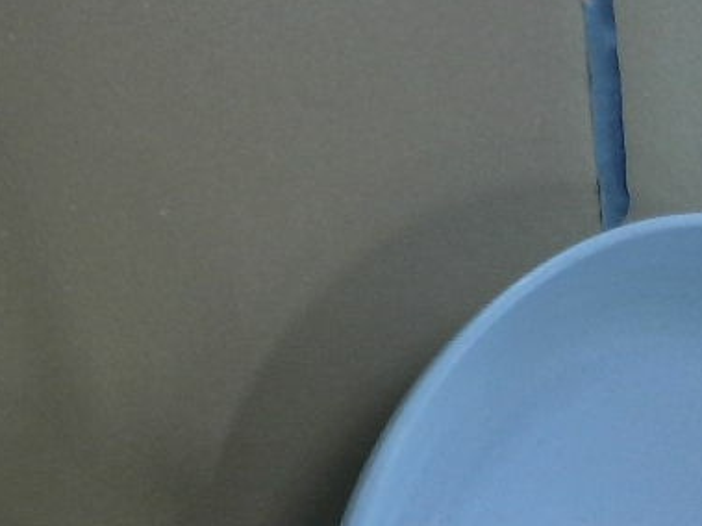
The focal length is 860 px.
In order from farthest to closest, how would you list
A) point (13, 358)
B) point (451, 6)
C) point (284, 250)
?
point (451, 6) > point (284, 250) > point (13, 358)

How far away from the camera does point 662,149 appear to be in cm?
23.0

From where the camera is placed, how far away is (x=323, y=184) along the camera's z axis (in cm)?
18.8

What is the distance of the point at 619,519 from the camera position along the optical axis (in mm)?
204

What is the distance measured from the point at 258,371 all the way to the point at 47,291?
0.150ft

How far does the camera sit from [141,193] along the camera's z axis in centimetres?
17.0

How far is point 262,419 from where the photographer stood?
176 mm

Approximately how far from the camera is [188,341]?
17.1 centimetres

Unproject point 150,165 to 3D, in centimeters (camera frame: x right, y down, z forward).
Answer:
(-4.0, -2.0, 17.2)

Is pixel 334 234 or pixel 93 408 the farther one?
pixel 334 234

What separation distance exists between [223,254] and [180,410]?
0.03m

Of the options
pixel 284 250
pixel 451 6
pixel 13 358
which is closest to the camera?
pixel 13 358

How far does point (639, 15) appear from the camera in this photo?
9.13 inches

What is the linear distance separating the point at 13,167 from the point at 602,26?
15.0 cm

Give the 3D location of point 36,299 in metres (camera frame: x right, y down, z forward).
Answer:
(-0.060, 0.007, 0.159)

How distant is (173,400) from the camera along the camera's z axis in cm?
16.8

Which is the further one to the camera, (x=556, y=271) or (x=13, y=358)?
(x=556, y=271)

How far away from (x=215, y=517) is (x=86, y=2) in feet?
0.35

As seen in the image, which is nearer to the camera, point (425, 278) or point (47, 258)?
point (47, 258)

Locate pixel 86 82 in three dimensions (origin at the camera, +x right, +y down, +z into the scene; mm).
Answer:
(-53, -36, 168)

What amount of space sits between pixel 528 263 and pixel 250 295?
0.228 ft

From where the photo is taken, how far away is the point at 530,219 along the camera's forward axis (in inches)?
8.26

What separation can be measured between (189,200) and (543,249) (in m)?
0.09
